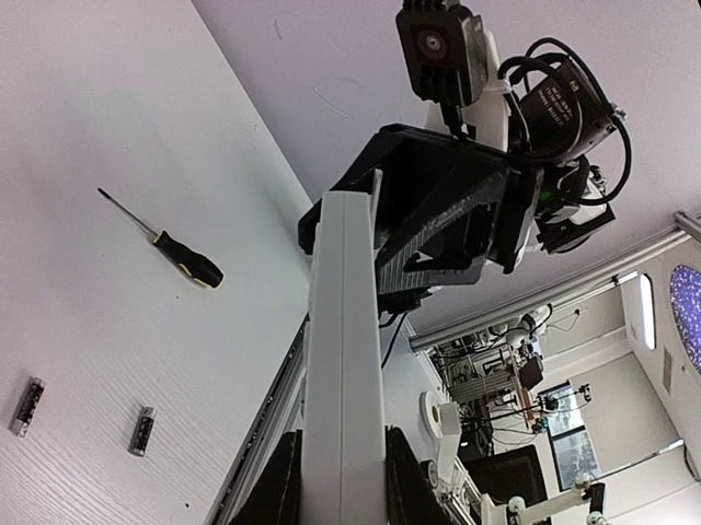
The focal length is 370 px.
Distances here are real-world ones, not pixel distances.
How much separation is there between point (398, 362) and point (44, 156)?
28.09 inches

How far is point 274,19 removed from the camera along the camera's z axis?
0.614m

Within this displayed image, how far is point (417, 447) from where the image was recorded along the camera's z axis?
0.669m

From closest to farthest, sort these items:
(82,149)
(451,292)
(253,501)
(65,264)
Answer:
(253,501), (65,264), (82,149), (451,292)

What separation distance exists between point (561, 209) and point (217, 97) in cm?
52.7

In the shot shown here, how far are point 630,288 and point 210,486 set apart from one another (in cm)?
575.5

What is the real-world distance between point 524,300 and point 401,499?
81.8 cm

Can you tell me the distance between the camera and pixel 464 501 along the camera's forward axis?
2.409 ft

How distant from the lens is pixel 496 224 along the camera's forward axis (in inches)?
7.60

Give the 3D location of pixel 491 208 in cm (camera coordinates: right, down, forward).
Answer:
(7.8, -2.5, 18.3)

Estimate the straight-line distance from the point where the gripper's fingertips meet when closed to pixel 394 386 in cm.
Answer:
64.3

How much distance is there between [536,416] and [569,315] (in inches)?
70.12

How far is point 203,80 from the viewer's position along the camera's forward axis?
1.741 feet

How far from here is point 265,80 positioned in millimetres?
666

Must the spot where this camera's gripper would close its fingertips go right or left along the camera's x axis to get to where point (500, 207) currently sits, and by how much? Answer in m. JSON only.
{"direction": "right", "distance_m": 0.086}

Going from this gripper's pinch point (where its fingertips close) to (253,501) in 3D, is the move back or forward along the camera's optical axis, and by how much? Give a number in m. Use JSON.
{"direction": "back", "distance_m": 0.033}

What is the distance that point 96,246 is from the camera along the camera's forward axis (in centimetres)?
27.7

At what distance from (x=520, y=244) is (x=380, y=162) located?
0.094 m

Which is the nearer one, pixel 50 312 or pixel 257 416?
pixel 50 312

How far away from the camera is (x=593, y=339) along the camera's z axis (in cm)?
499.1

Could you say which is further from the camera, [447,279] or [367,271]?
[447,279]

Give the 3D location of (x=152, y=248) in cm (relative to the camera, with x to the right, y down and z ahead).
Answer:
(-18.4, -0.7, 33.5)

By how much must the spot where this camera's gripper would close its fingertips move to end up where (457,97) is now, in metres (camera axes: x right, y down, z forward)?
(0.059, -0.133, 0.077)

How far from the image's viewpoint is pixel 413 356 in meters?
0.862

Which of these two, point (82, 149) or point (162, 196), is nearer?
point (82, 149)

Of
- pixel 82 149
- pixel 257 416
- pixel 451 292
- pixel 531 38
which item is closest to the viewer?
pixel 82 149

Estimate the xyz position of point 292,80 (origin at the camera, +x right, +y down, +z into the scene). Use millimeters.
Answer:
(-91, -338, 661)
